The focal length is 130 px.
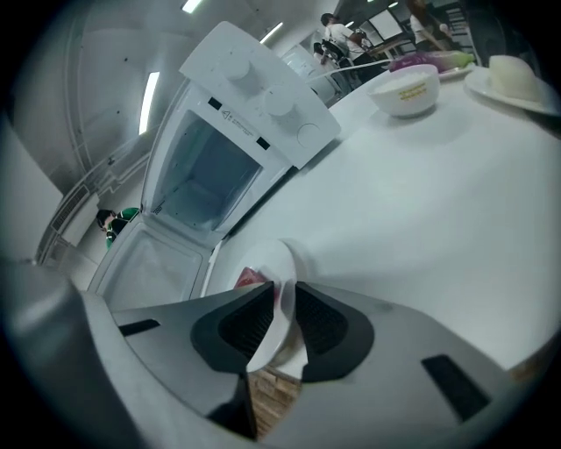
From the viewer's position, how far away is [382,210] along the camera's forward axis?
0.097 meters

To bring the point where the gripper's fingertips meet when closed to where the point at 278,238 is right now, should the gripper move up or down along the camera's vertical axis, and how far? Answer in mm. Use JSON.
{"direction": "up", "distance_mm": 24}

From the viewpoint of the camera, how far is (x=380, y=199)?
10.2 centimetres

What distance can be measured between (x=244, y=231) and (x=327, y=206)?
0.212 metres

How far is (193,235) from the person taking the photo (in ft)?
1.084

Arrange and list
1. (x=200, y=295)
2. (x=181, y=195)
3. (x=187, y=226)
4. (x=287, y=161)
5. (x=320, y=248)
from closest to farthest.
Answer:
1. (x=320, y=248)
2. (x=287, y=161)
3. (x=200, y=295)
4. (x=187, y=226)
5. (x=181, y=195)

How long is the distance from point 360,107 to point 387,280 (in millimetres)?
328

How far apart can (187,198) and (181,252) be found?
0.199m

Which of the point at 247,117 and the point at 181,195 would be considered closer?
the point at 247,117

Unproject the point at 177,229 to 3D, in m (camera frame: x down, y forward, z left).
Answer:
(0.029, 0.304, 0.281)

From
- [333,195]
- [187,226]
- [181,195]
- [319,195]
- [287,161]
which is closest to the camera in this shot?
[333,195]

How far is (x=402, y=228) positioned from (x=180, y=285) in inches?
15.85

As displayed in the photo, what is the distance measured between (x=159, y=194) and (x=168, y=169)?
0.220 feet

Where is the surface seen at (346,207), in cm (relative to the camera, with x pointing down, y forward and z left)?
(-1.2, 12.8, -6.8)

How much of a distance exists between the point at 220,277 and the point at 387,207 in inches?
12.56

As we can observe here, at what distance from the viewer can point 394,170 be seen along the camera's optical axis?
0.101 meters

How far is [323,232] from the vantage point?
0.136 meters

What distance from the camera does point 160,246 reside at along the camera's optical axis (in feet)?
0.846

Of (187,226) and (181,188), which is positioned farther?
(181,188)

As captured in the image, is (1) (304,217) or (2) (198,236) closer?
(1) (304,217)

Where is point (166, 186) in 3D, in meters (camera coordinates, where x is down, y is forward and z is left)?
(-0.089, 0.292, 0.319)

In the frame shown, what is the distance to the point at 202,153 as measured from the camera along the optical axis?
1.324 feet

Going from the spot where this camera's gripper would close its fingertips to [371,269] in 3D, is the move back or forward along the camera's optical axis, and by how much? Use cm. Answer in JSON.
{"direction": "back", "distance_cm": 2.4}

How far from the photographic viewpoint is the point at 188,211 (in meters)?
0.374

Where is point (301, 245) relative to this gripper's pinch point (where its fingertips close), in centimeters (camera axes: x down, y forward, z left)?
(-2.3, 4.3, -3.1)

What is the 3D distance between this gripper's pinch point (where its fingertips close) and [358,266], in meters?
0.070

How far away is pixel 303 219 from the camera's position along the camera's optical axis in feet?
0.557
